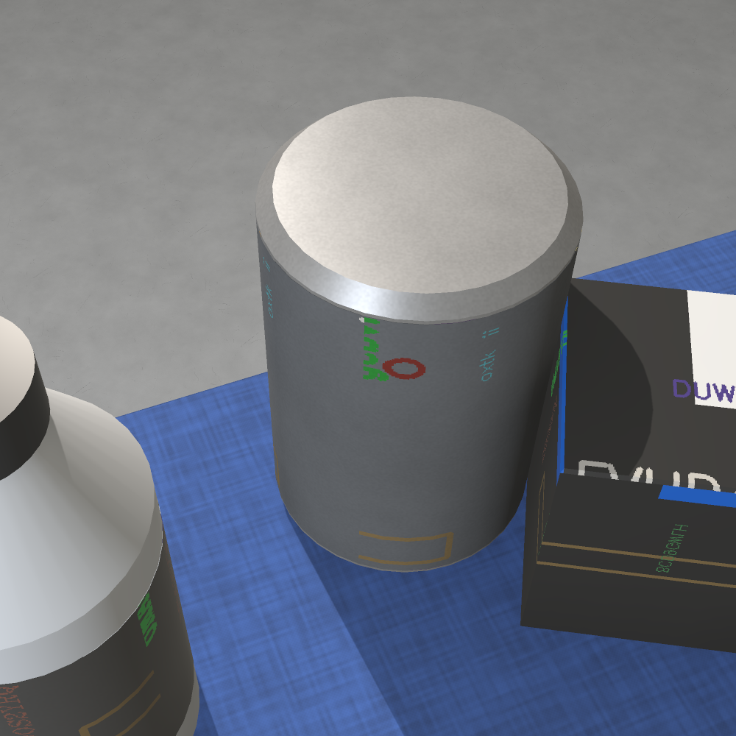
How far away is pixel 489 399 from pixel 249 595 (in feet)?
0.316

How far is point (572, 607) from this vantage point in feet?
0.963

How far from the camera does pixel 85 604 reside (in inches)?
8.01

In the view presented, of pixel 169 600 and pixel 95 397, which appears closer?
pixel 169 600

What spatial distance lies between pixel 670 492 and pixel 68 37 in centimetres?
192.3

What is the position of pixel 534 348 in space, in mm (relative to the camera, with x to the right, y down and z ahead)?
(38, -4, 256)

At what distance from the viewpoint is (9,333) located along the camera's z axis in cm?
19.2

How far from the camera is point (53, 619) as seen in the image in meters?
0.201

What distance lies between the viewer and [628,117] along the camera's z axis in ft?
6.108

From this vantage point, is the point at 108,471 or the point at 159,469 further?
the point at 159,469

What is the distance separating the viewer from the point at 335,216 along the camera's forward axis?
0.247 m

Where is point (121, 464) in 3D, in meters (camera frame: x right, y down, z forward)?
(-0.047, 0.018, 0.215)

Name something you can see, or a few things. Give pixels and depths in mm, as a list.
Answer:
- can [411, 323]: 234 mm

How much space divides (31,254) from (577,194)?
4.849ft

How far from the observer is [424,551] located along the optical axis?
0.994ft

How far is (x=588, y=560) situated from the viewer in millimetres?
275

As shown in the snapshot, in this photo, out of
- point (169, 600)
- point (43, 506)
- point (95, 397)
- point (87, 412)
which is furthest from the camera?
point (95, 397)

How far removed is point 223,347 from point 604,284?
1264 millimetres
